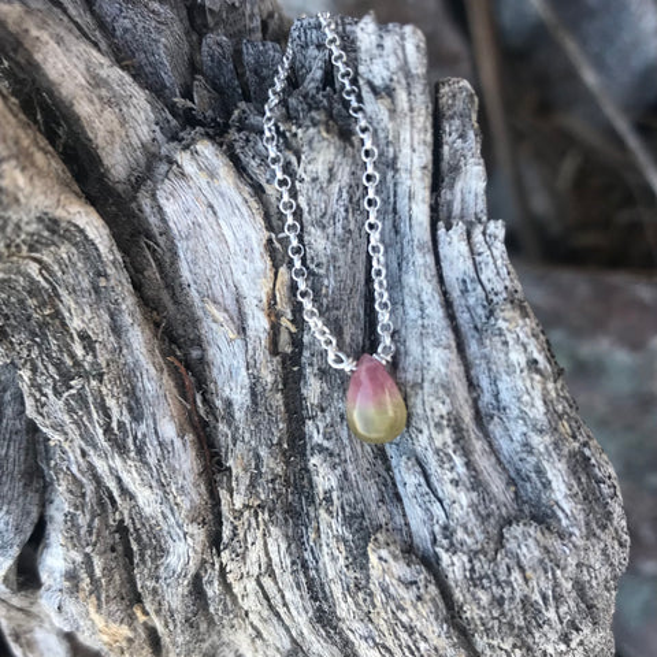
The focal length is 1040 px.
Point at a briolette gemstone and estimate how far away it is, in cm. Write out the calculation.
Position in the image: (374, 403)
Endpoints: (364, 353), (382, 442)
Apparent size = √((382 - 364)² + (442 - 353)²) = 91 px
True size ≈ 1.2 cm
Depth = focal length × true size / apparent size = 1040 × 1.2 / 91 = 13.7 cm
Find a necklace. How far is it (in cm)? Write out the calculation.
Position in the image: (370, 370)
Endpoints: (320, 17), (378, 440)
Apparent size = √((378 - 320)² + (440 - 17)²) = 427 px
True size ≈ 5.7 cm
Depth = focal length × true size / apparent size = 1040 × 5.7 / 427 = 13.9 cm
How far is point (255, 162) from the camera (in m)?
0.142
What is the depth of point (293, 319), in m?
0.143
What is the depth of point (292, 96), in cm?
14.2
